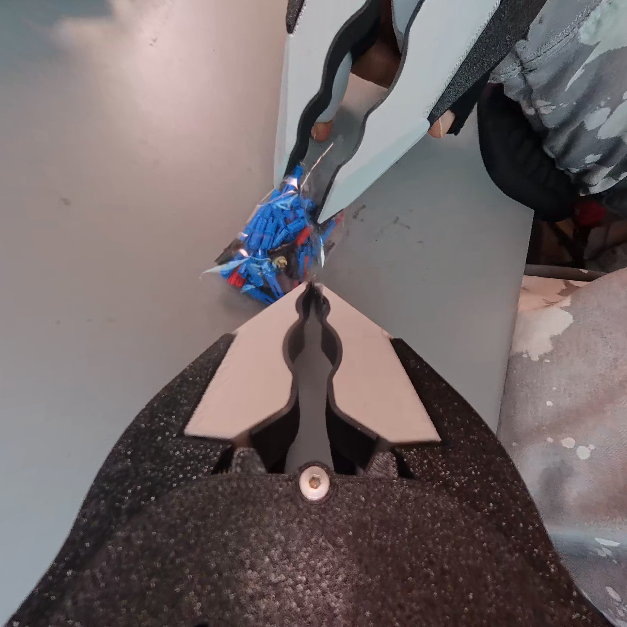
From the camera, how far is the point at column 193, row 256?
Looks like 13.4 cm.
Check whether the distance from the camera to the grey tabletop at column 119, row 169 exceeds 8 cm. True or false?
True
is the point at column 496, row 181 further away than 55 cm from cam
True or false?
False
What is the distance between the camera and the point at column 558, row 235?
Estimated at 166.6 cm.
